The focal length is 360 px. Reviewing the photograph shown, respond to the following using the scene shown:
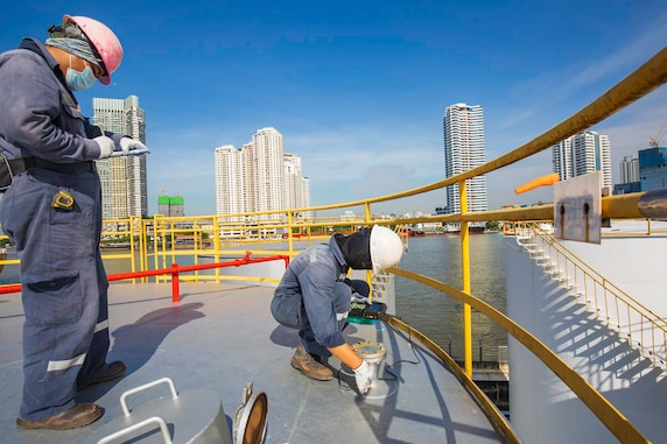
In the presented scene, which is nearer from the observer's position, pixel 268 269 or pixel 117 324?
pixel 117 324

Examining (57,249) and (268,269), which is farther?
(268,269)

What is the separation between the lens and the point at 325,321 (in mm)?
1850

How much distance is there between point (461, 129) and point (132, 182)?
113 feet

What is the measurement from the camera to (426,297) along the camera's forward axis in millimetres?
30604

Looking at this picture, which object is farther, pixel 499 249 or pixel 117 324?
pixel 499 249

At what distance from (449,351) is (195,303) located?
58.3 feet

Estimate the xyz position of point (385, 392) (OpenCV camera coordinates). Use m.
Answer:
(0.28, 0.93, 1.95)

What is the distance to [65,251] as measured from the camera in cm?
152

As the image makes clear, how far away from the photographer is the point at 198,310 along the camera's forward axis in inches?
154

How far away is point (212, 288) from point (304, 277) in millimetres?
4073

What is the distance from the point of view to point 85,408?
156 cm

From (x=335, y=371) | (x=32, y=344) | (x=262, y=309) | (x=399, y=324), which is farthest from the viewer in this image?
(x=262, y=309)

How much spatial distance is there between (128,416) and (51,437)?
32.9 inches

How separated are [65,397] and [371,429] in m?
1.36

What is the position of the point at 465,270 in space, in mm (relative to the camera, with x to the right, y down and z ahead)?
(760, 283, 2066)

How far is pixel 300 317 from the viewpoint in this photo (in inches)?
86.6

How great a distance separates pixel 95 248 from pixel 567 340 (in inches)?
296

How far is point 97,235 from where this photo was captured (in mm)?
1728

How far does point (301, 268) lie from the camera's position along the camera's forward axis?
2.13 metres

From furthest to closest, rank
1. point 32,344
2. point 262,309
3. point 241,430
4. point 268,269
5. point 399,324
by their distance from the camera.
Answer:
point 268,269 → point 262,309 → point 399,324 → point 32,344 → point 241,430

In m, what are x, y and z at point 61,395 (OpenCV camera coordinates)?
(-1.19, 0.76, 1.52)

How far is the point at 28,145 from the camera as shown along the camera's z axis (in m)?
1.37
